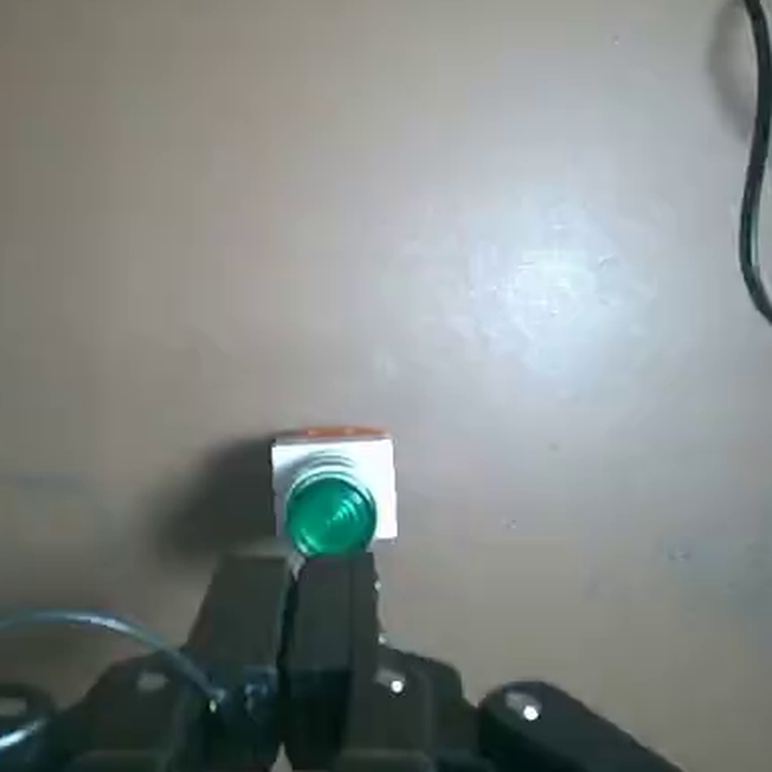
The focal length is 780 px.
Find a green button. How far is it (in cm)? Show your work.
Pixel: (331, 510)
Endpoints: (285, 515), (375, 515)
Size in the image = 375 - 285 = 90 px
Actual size ≈ 2.4 cm
Depth = focal length × actual size / size in the image = 780 × 2.4 / 90 = 20.8 cm
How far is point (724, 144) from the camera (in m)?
0.276
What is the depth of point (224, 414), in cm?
28.1
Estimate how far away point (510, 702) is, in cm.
9.7
